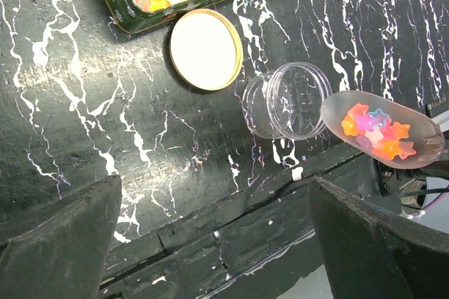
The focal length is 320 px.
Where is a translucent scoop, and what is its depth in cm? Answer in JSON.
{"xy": [381, 127], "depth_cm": 30.5}
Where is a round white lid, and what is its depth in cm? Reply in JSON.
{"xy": [205, 43], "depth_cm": 34.0}
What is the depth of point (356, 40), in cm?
47.4
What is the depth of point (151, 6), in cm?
27.5
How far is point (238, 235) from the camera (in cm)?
37.3
